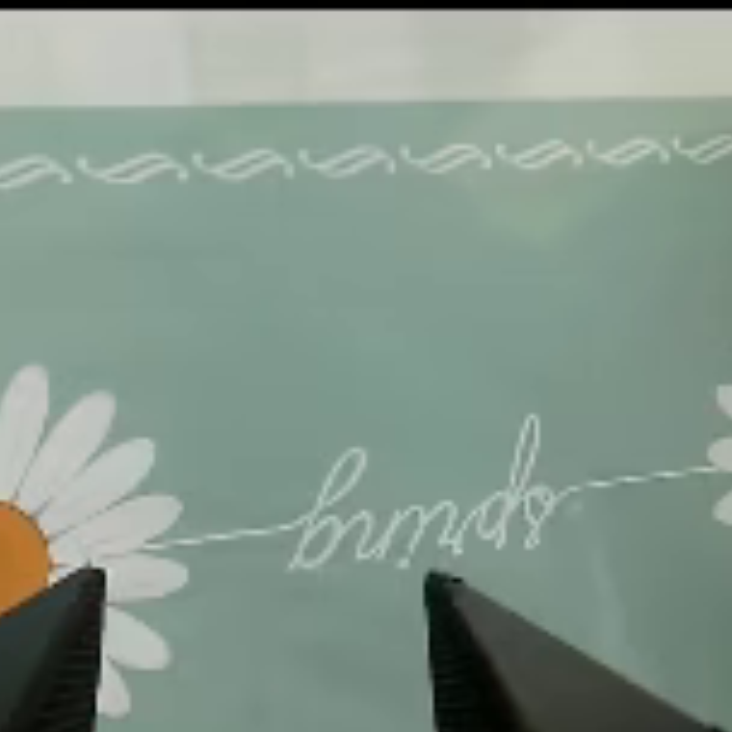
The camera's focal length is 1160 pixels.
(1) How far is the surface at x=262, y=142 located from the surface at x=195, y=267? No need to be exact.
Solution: 5 centimeters
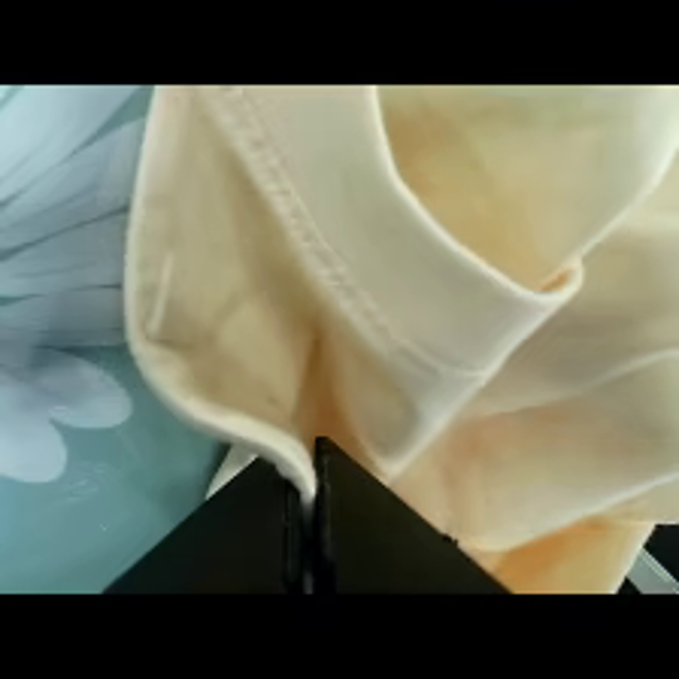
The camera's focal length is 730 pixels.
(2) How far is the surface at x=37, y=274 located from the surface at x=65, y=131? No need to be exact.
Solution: 3 centimeters
